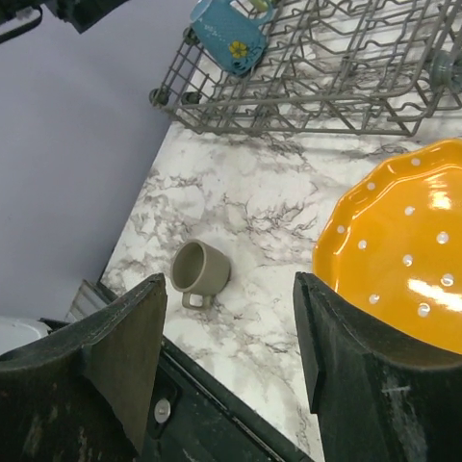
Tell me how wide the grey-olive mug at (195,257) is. Approximately 2.9 inches.
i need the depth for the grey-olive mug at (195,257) Looks like 19.3 inches.
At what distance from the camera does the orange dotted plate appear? The orange dotted plate sits about 11.0 inches away.
